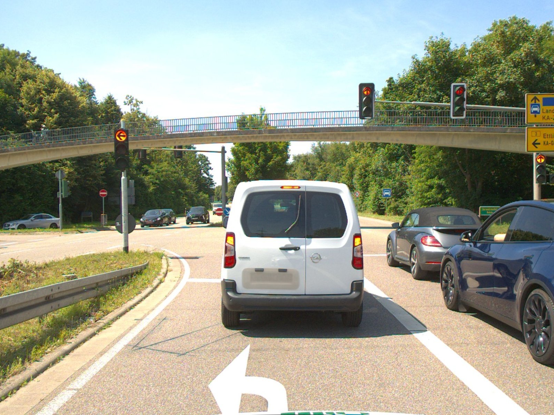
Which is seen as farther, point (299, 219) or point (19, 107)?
point (19, 107)

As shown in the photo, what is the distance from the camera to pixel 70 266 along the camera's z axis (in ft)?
43.4

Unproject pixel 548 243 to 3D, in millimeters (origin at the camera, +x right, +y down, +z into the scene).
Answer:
(2865, 359, 5805)

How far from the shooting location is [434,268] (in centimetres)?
1121

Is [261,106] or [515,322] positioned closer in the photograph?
[515,322]

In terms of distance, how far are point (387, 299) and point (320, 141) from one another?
29.6 m

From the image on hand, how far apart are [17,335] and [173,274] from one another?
6359 millimetres

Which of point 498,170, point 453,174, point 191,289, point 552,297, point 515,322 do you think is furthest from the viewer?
point 498,170

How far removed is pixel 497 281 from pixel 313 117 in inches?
1201

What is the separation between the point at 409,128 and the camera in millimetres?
34596

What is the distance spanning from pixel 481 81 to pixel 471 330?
111 ft

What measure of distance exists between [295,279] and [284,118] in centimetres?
3117

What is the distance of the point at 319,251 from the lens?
21.6ft

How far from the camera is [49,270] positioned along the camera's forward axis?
478 inches

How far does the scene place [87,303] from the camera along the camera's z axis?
789cm

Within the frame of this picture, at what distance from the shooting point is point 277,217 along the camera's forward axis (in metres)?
8.00

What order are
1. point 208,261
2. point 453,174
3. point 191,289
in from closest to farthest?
1. point 191,289
2. point 208,261
3. point 453,174

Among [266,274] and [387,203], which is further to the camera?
[387,203]

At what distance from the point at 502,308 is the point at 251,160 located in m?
40.4

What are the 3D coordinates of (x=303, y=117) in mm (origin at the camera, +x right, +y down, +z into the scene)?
(1738, -5678, 36744)

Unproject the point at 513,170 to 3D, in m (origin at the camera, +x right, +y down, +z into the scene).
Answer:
(20.49, -3.09, 47.82)

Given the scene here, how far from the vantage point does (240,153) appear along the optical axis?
163ft

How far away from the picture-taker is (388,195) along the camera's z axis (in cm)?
5567
